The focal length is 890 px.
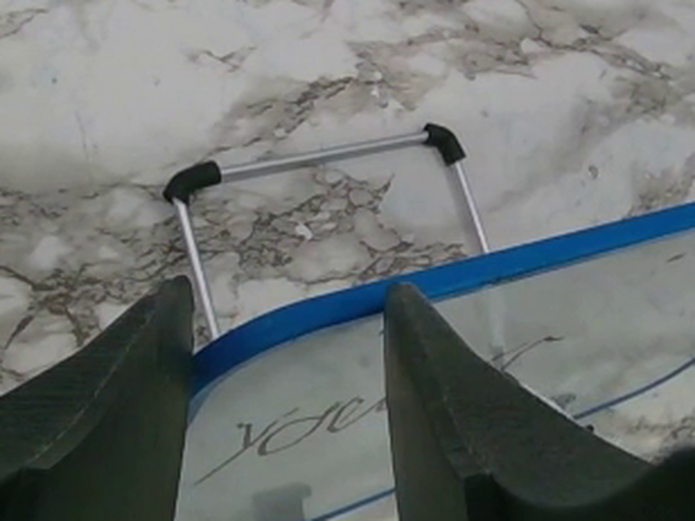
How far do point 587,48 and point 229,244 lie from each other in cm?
26.2

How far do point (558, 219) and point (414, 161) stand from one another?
0.297 feet

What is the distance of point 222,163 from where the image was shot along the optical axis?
0.388 metres

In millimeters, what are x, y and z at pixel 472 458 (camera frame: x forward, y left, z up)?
(79, -11, -17)

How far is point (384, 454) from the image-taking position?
0.948ft

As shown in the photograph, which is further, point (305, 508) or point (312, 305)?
point (305, 508)

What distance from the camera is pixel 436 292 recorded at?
6.35 inches

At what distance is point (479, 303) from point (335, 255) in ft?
0.751

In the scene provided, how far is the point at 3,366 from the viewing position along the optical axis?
0.328 metres

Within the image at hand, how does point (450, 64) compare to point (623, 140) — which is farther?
point (623, 140)

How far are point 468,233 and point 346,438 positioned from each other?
220mm

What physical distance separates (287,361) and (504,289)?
4.6 cm

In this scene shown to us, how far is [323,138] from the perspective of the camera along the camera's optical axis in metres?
0.415

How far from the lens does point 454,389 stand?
0.098m

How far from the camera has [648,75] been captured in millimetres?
534

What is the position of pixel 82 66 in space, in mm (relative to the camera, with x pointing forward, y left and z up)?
(368, 113, 82)

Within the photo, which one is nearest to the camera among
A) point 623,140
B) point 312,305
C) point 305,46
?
point 312,305

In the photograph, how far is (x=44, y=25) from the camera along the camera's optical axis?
0.364 meters

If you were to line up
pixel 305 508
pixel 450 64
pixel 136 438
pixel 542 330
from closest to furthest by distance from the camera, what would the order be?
pixel 136 438
pixel 542 330
pixel 305 508
pixel 450 64

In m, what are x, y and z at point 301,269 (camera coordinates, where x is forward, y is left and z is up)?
(0.394, 0.021, -0.004)

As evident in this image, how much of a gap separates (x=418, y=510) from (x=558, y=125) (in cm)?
41.9

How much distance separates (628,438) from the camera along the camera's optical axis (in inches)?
18.00

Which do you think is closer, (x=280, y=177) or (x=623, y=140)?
(x=280, y=177)
